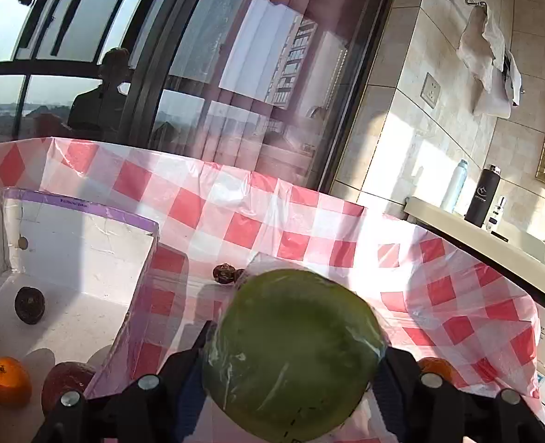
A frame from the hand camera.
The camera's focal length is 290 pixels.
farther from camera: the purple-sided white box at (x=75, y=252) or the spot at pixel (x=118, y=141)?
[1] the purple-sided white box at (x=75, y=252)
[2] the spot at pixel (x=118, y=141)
2
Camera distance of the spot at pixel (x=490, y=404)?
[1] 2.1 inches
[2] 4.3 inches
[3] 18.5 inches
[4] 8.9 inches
1
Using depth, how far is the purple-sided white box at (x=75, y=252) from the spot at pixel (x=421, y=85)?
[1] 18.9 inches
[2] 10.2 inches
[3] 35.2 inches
3
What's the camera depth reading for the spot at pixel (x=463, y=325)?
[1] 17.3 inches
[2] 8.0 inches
1
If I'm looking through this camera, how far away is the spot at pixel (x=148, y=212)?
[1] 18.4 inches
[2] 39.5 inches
1
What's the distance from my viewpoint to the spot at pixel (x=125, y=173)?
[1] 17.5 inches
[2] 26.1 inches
1
